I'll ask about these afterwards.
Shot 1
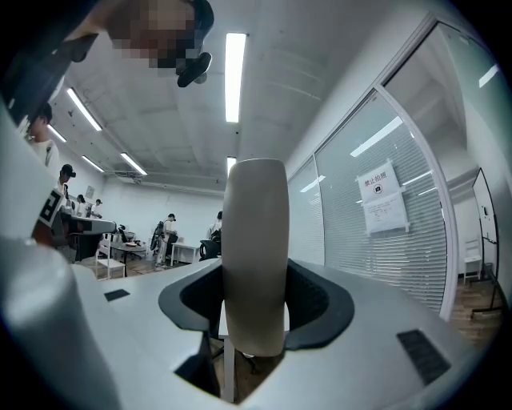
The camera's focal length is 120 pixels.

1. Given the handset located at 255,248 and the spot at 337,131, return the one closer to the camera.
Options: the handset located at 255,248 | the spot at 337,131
the handset located at 255,248
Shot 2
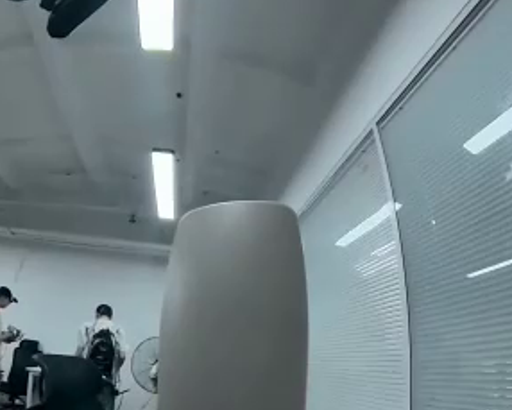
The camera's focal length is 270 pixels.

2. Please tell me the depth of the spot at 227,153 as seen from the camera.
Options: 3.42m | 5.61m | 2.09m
3.42m
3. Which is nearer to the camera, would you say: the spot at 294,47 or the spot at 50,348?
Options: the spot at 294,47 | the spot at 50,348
the spot at 294,47
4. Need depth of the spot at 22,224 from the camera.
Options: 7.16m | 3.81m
3.81m
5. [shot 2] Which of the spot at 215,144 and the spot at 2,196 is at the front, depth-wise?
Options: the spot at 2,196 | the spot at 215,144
the spot at 215,144
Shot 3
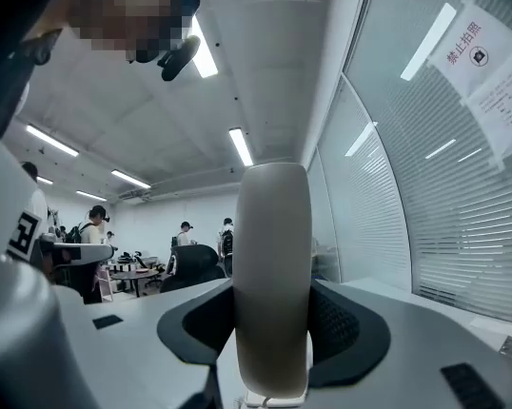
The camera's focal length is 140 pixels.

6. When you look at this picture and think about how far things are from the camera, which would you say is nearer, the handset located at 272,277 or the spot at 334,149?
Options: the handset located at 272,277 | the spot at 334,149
the handset located at 272,277
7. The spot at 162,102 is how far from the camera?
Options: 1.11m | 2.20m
2.20m
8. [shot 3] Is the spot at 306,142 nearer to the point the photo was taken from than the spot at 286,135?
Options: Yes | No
Yes
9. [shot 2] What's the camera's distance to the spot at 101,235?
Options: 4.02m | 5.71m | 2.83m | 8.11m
4.02m
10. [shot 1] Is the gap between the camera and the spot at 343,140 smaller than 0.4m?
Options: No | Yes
No
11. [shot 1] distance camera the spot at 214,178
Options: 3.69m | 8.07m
3.69m
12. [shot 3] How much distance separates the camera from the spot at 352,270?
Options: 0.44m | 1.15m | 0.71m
1.15m
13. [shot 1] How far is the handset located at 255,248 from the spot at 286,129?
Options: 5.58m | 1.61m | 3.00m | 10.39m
3.00m
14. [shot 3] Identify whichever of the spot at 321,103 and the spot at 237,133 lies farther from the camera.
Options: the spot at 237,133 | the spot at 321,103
the spot at 237,133
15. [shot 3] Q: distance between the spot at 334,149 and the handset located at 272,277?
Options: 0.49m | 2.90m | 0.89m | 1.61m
1.61m
